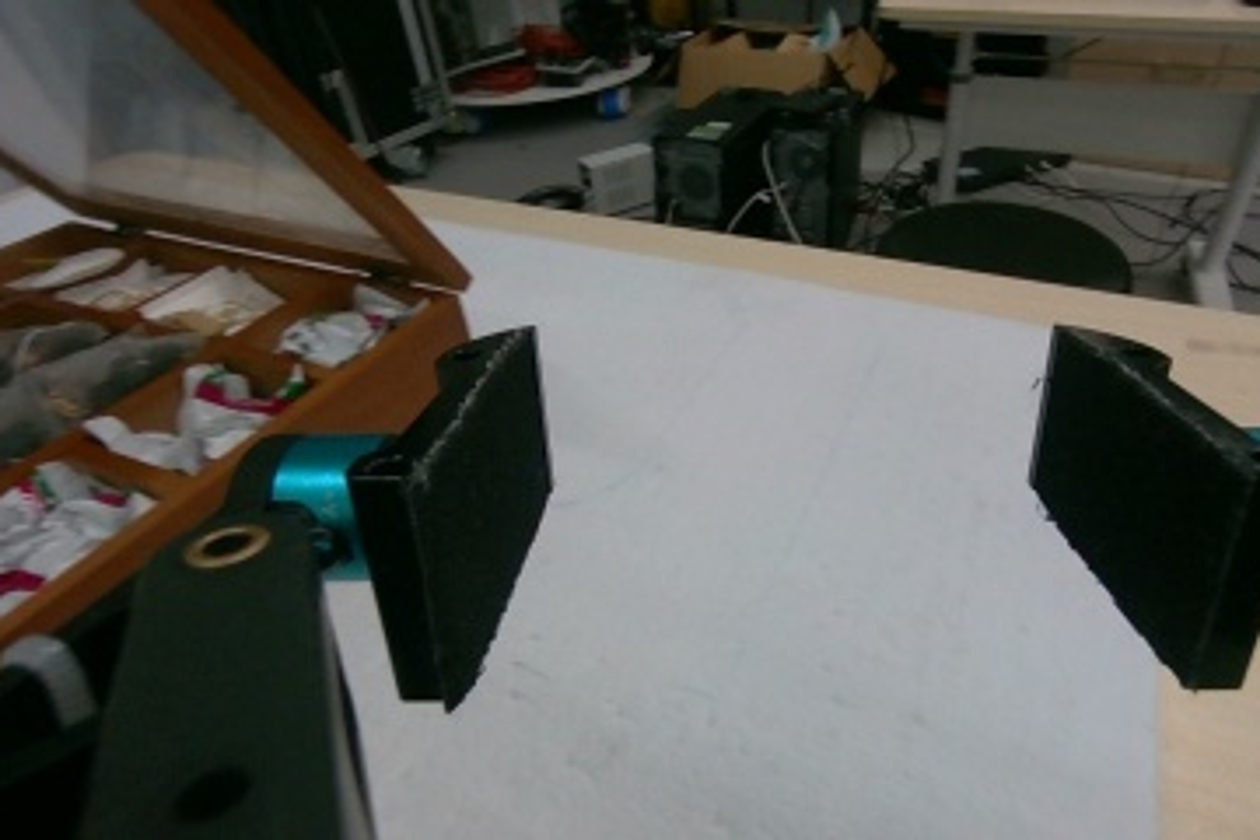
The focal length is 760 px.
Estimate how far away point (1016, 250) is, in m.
0.95
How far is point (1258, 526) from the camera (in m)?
0.07
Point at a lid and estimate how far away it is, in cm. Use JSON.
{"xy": [155, 127], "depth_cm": 27.9}
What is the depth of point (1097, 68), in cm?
208.0
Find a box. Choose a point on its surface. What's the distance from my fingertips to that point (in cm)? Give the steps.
Where the fingertips would meet: at (791, 463), depth ≈ 11.2 cm
Box: at (740, 54), depth ≈ 244.0 cm
Forward = object depth − fingertip depth = 244.0 − 11.2 = 232.8 cm
Right of the fingertips ≈ 1.9 cm
Down from the fingertips ≈ -117.9 cm
Total distance = √(forward² + right² + down²) = √(232.8² + 1.9² + (-117.9)²) = 261.0 cm
